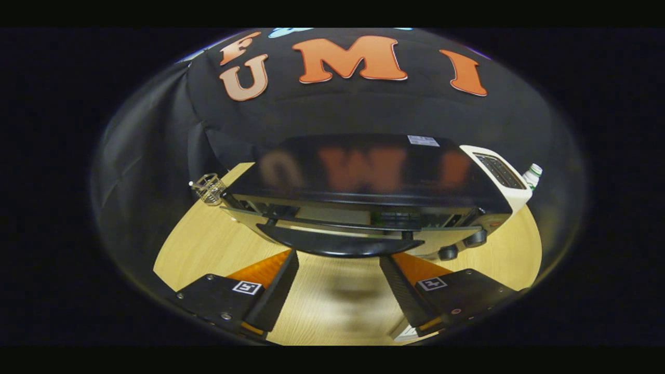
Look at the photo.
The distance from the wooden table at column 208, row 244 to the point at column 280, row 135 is 58.5 centimetres.
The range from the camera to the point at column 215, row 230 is 42.3 centimetres.
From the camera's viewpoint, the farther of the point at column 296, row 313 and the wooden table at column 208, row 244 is the wooden table at column 208, row 244.
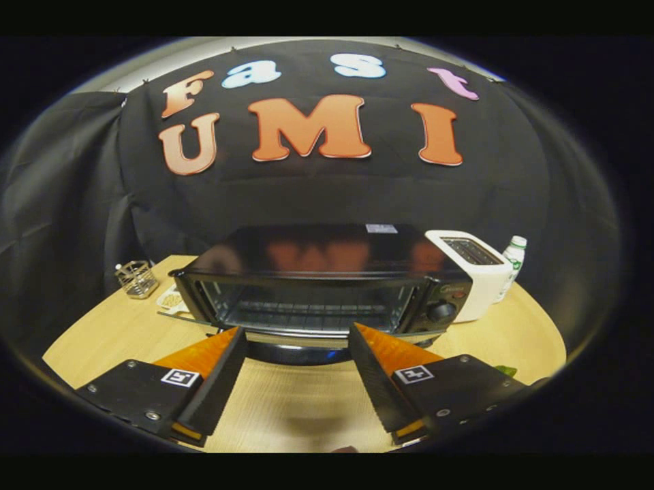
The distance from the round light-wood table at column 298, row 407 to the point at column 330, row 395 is 5.0 centimetres.
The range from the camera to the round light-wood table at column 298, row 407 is 22.6 centimetres.
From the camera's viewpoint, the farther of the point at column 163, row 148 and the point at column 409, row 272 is the point at column 163, row 148.
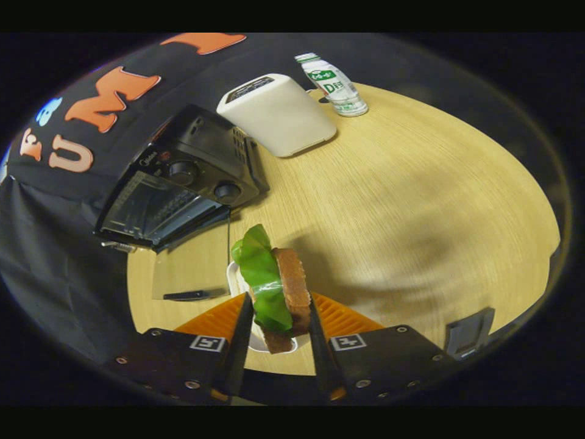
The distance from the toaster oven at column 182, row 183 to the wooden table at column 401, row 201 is 26.0 centimetres.
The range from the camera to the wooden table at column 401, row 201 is 20.2 centimetres.
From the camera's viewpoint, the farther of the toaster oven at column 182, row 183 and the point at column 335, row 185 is the point at column 335, row 185.
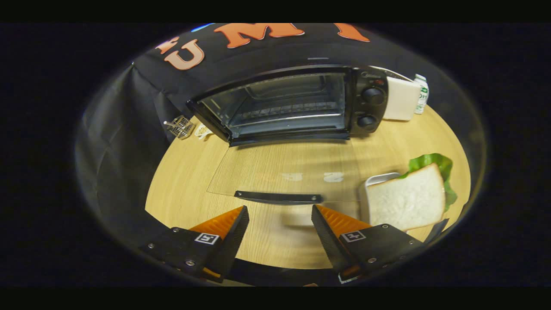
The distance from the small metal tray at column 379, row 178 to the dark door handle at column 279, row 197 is 18.7 centimetres.
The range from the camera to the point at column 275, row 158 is 31.6 centimetres.
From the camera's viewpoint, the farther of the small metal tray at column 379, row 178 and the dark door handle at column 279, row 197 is the dark door handle.
